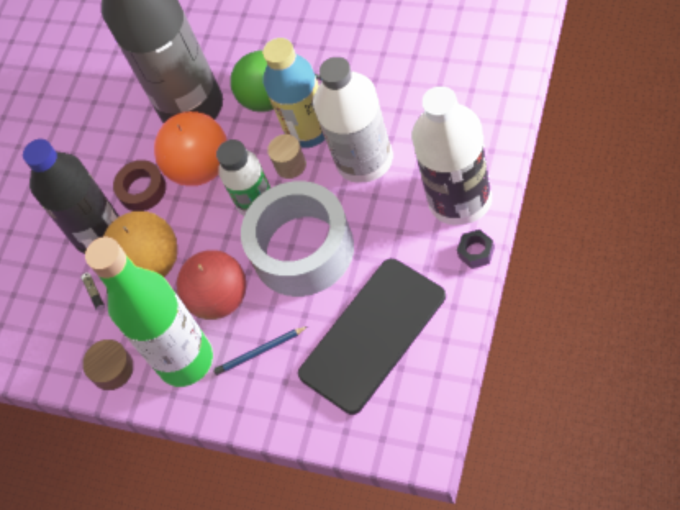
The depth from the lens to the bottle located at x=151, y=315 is 1.06m.
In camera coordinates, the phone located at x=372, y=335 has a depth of 1.16m.
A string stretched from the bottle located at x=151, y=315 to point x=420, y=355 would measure 0.26m.
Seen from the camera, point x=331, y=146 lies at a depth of 1.21m.
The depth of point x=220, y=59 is 1.36m.
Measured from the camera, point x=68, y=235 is 1.24m away.
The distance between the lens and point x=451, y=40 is 1.31m.
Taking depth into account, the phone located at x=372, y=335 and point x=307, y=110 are 0.24m apart.
